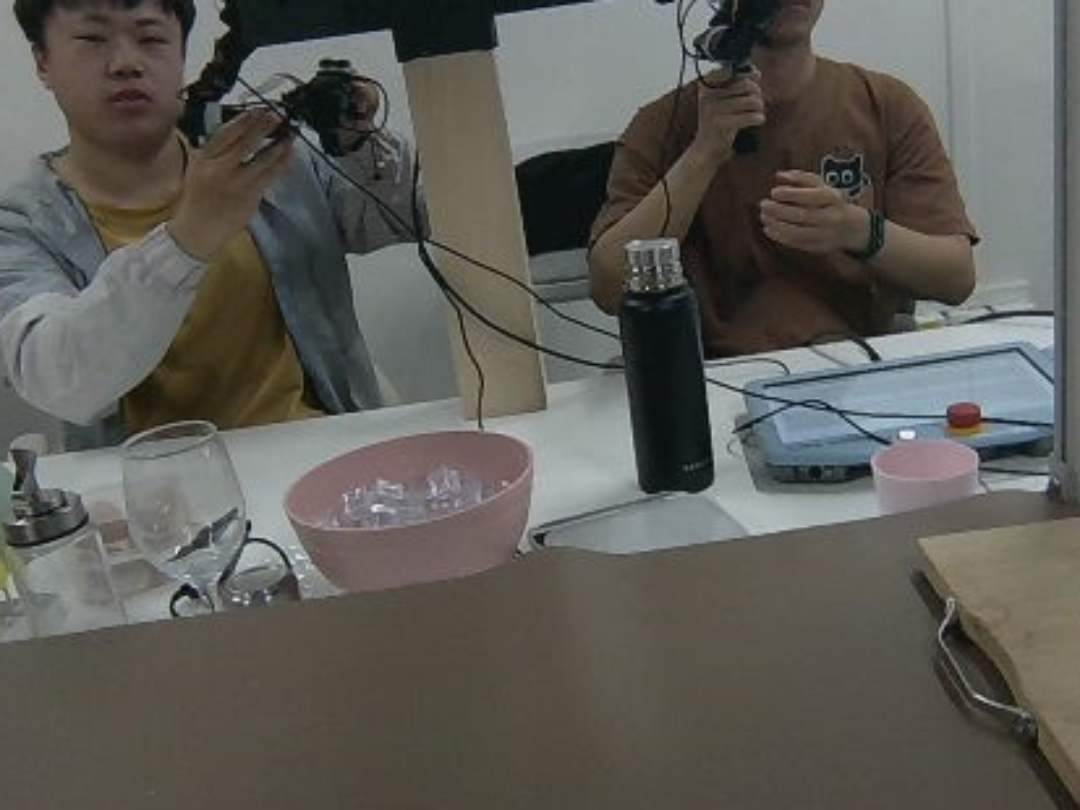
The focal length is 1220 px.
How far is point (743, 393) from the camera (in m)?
1.236
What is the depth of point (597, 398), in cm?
136.6
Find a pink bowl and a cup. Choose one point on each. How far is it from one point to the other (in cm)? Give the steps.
Pink bowl: at (464, 542), depth ≈ 88.0 cm
Cup: at (916, 474), depth ≈ 90.9 cm
Offset in the image plane ≈ 33.8 cm
Depth offset = 90.9 − 88.0 = 2.9 cm
Distance = √(offset in the image plane² + depth offset²) = √(33.8² + 2.9²) = 33.9 cm
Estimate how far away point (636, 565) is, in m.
0.742
